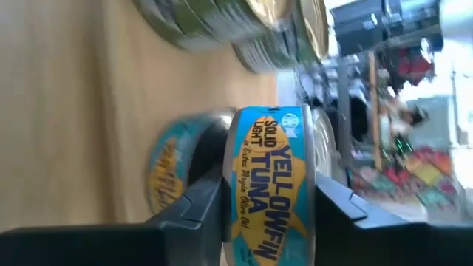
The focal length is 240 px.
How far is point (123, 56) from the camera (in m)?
0.165
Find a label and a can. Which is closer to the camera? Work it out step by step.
Label: at (171, 155), depth ≈ 14.7 cm
Can: at (270, 152), depth ≈ 8.5 cm
Depths: 8.5 < 14.7
Closer: can
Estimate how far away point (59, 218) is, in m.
0.131
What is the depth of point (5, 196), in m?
0.114
